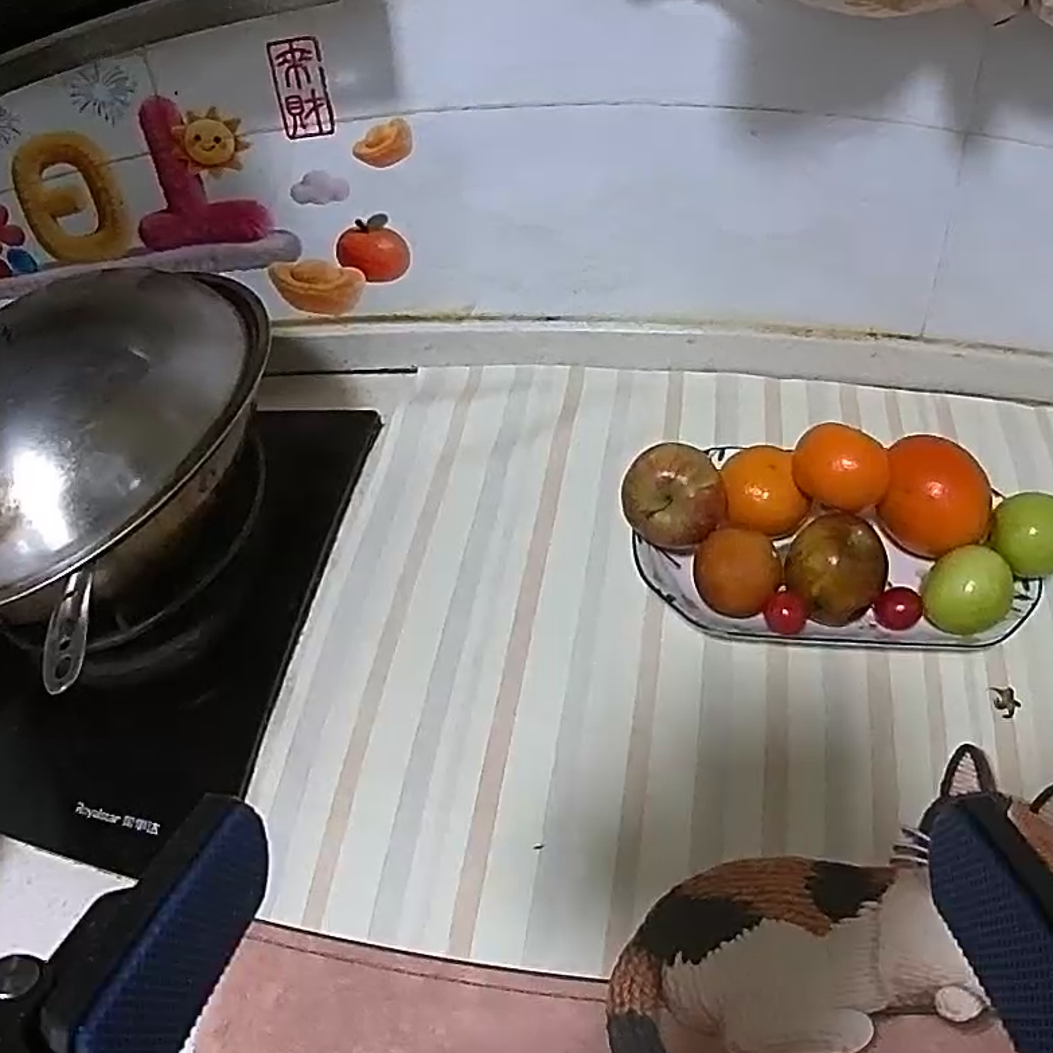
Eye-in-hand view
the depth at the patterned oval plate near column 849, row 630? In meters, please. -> 0.491 m.
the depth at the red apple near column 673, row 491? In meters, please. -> 0.486 m.
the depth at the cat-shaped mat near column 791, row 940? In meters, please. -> 0.388 m.
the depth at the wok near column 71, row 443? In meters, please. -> 0.386 m.
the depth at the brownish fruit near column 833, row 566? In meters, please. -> 0.464 m.
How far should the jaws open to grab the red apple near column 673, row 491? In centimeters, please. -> 6.2 cm.
